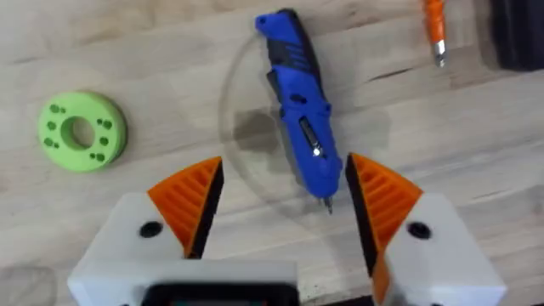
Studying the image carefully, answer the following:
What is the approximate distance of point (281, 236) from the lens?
39.4cm

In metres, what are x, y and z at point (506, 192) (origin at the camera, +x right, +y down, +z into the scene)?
(0.288, 0.055, 0.388)

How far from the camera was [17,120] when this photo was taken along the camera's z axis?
355 mm

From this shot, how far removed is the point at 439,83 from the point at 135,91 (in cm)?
34.7

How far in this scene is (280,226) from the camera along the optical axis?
0.391m

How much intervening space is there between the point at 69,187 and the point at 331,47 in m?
0.350

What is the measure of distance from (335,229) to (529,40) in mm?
285

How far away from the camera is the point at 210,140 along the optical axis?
36.5 centimetres

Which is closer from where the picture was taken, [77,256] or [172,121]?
[172,121]

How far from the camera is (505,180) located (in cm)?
38.5

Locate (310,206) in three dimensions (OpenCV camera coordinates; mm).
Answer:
(43, 72, 386)

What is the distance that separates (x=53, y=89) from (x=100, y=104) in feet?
0.215

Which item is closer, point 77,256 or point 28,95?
point 28,95

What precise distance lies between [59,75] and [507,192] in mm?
549

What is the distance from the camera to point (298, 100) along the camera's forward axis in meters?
0.321

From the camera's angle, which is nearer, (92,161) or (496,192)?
(92,161)

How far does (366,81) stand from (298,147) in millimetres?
113

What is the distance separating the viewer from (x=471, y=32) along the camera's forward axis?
1.133 feet

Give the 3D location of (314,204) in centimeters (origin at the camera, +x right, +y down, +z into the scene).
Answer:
(4.9, 6.9, 38.5)

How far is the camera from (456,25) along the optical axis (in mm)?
344

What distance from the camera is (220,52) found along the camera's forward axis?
1.130ft
